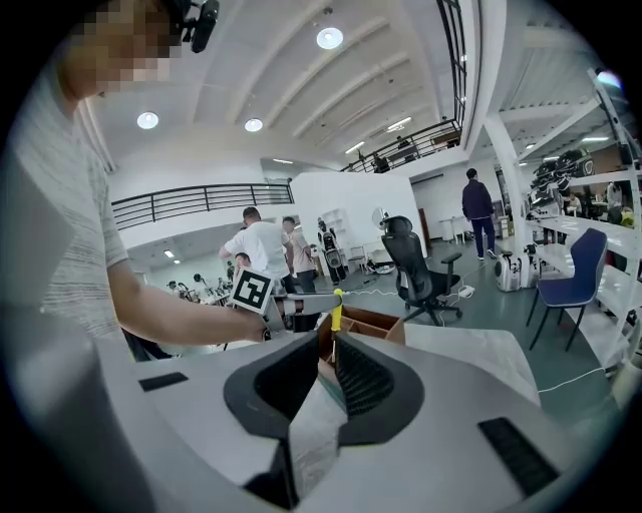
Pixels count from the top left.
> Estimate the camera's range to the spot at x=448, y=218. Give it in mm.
4204
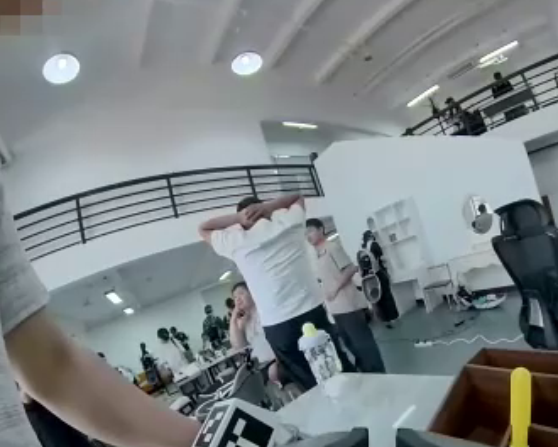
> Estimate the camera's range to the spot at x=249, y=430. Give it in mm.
217
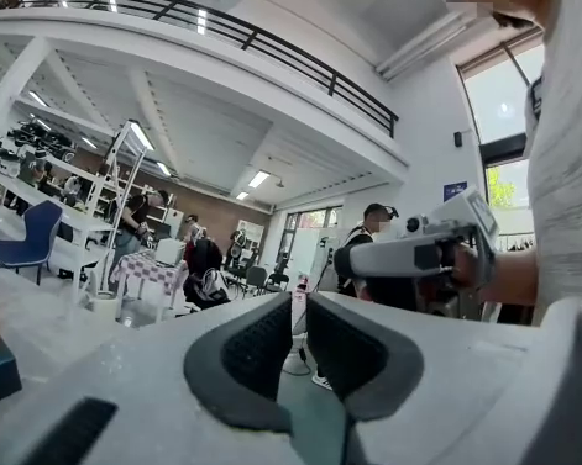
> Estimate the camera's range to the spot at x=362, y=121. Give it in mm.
2002
